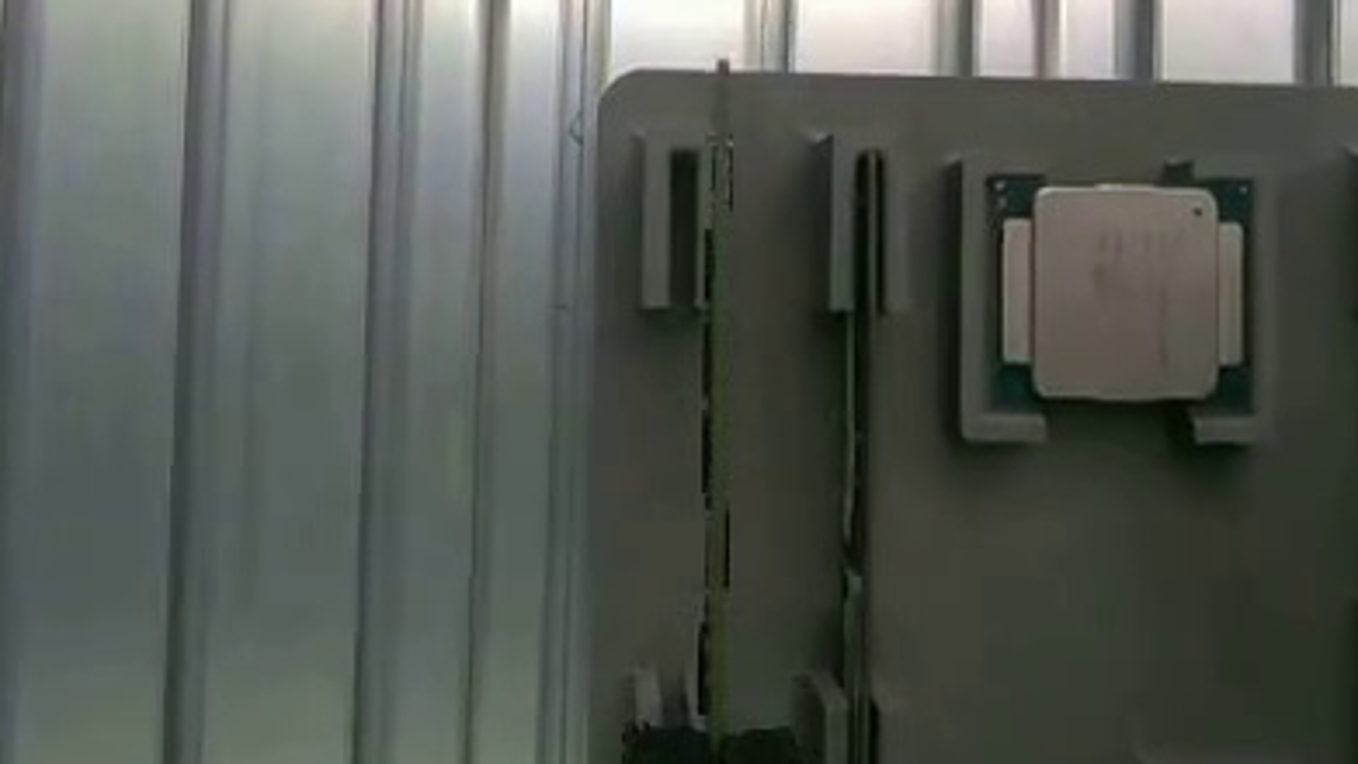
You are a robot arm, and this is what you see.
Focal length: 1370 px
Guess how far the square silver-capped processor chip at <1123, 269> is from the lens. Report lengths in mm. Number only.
273
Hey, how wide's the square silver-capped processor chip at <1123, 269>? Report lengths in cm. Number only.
3.8
